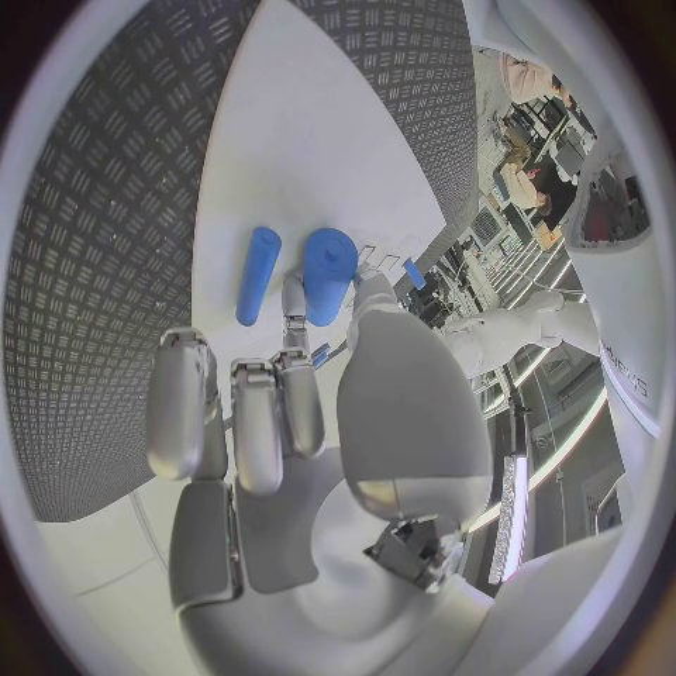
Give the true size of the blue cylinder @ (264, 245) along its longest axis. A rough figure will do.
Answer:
0.05 m
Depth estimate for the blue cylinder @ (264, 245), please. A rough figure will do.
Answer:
0.08 m
